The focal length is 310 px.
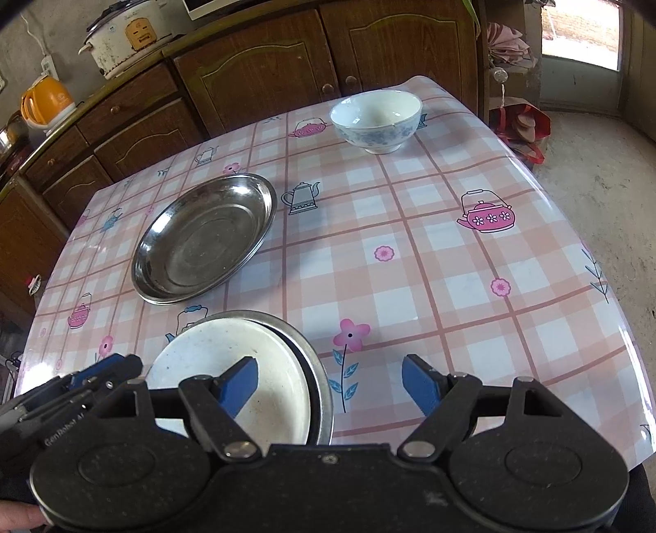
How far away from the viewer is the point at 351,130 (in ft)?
1.095

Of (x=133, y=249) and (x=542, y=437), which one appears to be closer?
(x=542, y=437)

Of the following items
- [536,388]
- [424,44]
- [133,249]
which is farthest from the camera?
[424,44]

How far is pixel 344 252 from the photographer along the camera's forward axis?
0.299 m

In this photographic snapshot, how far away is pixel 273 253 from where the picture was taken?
0.323 metres

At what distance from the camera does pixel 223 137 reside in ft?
1.760

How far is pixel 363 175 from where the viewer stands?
0.364 metres

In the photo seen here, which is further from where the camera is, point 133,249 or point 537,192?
point 133,249

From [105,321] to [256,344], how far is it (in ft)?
0.962

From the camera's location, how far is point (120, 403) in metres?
0.072

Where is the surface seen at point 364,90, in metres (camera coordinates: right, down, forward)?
(0.087, -0.478, 0.626)

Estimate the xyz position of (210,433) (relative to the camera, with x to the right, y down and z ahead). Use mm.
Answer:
(-27, 33, 61)

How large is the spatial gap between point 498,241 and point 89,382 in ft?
1.166

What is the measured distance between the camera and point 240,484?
0.046 metres

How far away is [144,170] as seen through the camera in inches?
22.81

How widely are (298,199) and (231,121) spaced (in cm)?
48.5

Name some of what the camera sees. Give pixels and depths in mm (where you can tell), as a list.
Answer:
- bowl [375,120]
- table [409,247]: 283 mm

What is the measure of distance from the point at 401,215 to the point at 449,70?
1.856 feet
